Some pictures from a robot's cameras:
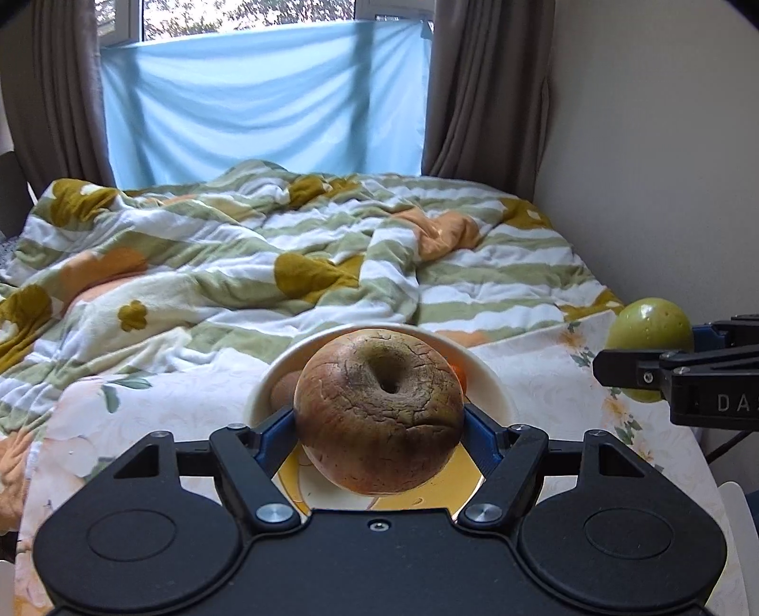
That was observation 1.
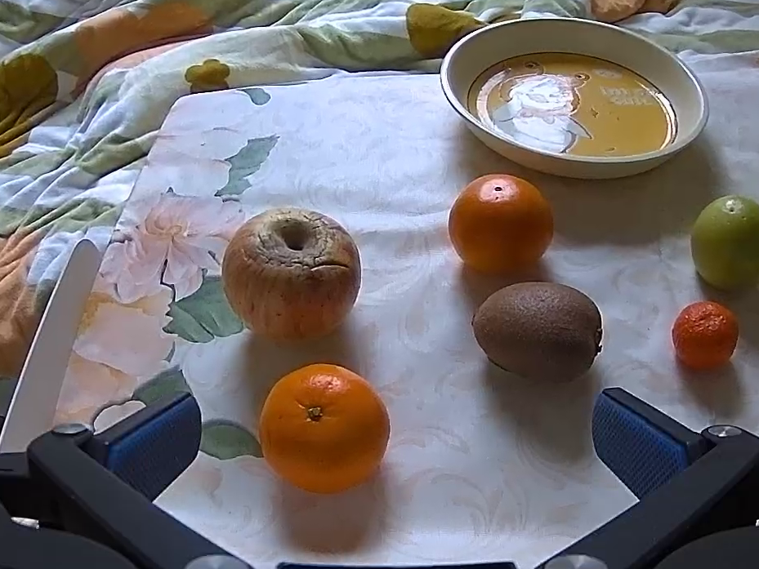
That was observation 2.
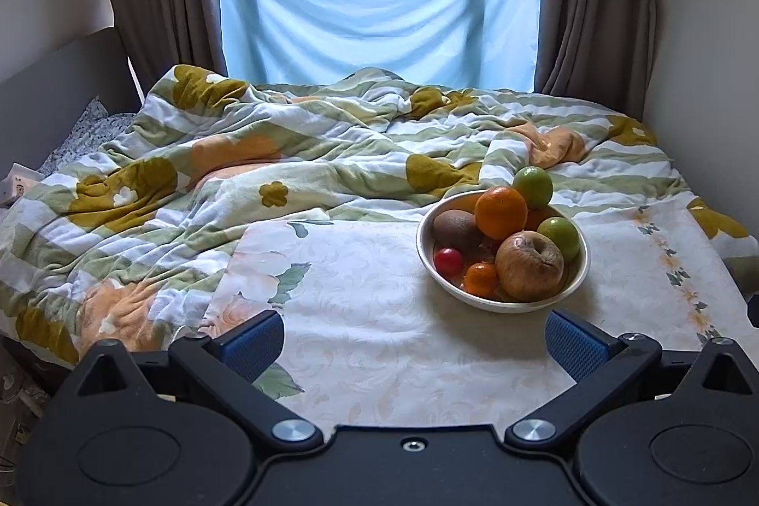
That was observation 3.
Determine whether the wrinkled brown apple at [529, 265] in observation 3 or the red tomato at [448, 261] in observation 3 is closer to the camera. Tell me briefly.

The wrinkled brown apple sits closer.

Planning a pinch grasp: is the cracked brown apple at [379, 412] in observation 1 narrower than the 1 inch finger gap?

no

